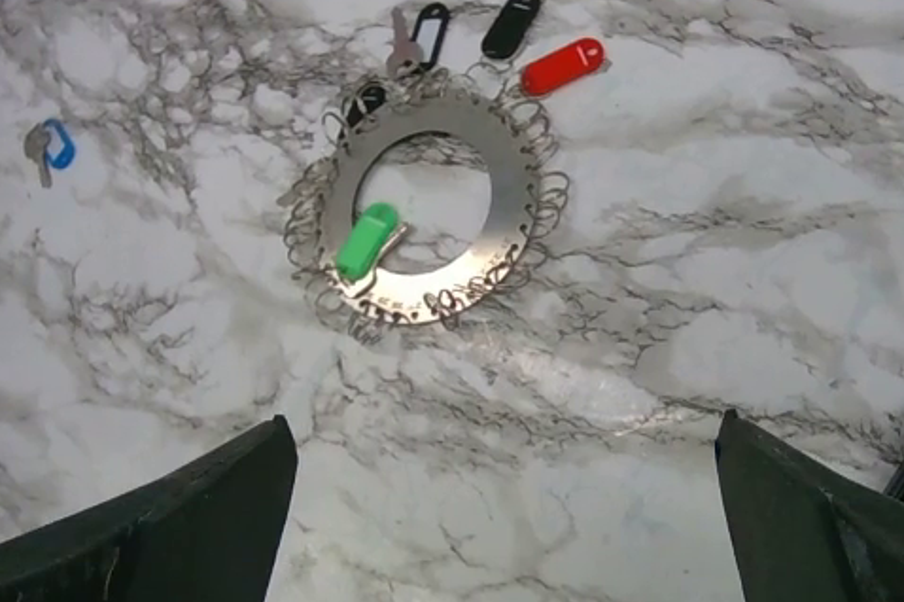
(1) From the viewpoint of someone standing in front of the camera but facing away from the lens, on which side, right or left, does the silver key at pixel (405, 59) sit relative to the red key at pixel (577, 59)?
Solution: left
(2) Which side edge of the image is the red key at pixel (577, 59) not nearer to than the silver key at pixel (405, 59), left or right?
Solution: left
